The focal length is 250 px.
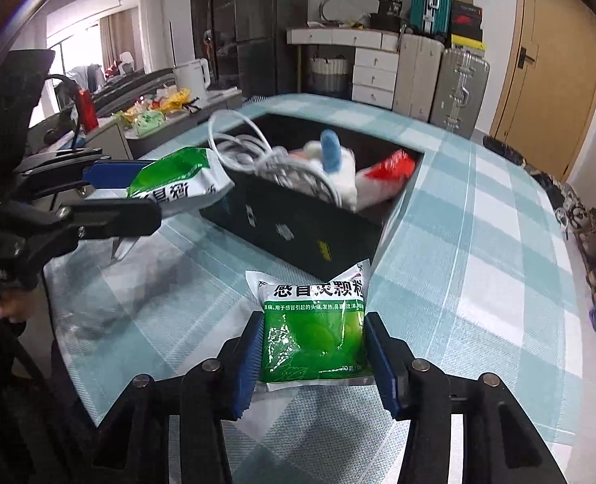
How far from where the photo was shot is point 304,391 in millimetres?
130

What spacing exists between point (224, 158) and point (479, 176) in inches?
14.81

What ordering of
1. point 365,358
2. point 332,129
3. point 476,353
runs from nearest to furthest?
point 365,358 < point 476,353 < point 332,129

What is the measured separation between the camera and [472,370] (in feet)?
0.413

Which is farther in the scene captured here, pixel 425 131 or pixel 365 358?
pixel 425 131

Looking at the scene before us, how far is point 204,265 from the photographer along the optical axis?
0.199m

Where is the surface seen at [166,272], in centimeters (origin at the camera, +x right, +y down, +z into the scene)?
(-11.6, 2.5, 19.4)

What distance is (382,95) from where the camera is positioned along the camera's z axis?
160.7cm

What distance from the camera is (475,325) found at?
15.0 centimetres

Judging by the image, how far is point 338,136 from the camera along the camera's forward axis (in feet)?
0.733

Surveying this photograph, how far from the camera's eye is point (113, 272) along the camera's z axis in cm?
19.5

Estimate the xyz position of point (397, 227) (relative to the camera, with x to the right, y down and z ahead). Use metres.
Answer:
(0.095, -0.014, 0.224)

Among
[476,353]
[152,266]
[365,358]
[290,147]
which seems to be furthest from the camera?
[290,147]

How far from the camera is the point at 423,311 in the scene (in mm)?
164

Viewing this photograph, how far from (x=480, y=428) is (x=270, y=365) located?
9.1cm

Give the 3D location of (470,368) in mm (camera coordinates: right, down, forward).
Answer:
(122, 89, 127)

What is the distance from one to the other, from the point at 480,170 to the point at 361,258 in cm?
35.2

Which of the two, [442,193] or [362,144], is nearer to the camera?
[362,144]

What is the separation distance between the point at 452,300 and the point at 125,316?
27.2 cm

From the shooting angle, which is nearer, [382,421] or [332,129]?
[382,421]

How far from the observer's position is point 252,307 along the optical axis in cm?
17.2

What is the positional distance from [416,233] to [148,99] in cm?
120.8

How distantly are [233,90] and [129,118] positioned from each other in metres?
0.529
